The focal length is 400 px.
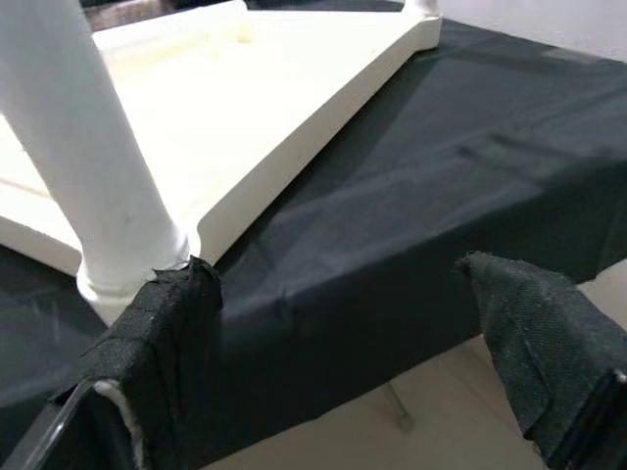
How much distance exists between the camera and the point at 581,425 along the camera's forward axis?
0.205 feet

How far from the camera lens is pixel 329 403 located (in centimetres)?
23.3

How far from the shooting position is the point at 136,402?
2.45 inches

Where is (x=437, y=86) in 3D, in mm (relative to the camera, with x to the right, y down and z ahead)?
(125, -151, 399)

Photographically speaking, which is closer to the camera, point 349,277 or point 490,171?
point 349,277

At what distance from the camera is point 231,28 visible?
489mm

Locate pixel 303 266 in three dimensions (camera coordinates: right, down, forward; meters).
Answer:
(-0.006, 0.016, 0.207)

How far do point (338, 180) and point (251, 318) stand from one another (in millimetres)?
123

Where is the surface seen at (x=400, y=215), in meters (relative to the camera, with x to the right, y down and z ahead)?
(0.052, -0.012, 0.239)

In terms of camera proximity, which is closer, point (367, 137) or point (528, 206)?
point (528, 206)

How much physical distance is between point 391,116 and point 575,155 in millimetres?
145

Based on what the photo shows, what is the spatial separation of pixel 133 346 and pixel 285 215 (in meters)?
0.18

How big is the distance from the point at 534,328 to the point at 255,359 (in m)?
0.14

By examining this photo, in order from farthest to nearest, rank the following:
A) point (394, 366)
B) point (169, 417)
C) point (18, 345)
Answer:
1. point (394, 366)
2. point (18, 345)
3. point (169, 417)

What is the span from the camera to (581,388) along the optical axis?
0.205ft

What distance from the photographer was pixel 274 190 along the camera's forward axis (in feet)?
0.83

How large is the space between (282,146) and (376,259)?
3.84 inches

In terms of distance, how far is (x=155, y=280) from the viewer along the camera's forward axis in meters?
0.09

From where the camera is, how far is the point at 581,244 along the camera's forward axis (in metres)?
0.27

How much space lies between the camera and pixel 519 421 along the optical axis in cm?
7.7

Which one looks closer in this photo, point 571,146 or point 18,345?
point 18,345

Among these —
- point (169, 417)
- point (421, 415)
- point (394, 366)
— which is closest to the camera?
point (169, 417)

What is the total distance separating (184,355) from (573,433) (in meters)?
0.07
